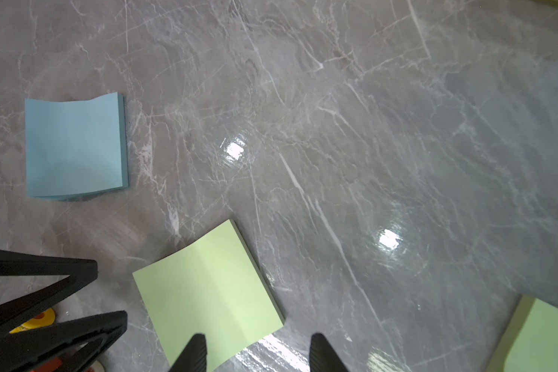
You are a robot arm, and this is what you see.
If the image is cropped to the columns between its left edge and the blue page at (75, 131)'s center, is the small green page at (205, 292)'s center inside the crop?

No

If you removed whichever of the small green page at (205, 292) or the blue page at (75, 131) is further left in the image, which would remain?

The small green page

